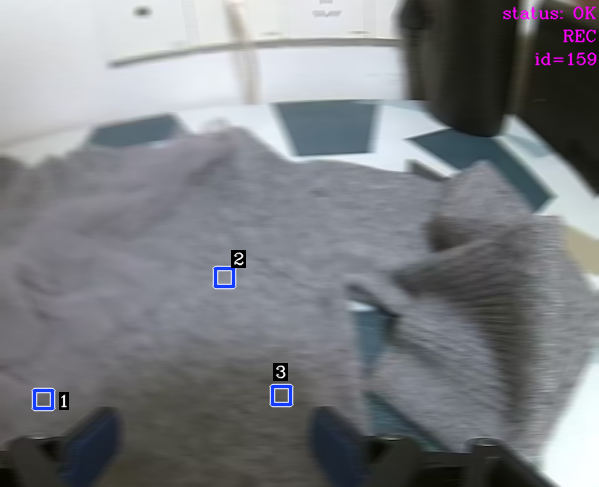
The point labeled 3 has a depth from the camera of 17.0 cm.
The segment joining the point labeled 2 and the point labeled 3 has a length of 7.5 cm.
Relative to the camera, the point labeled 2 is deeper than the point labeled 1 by 6.1 cm.
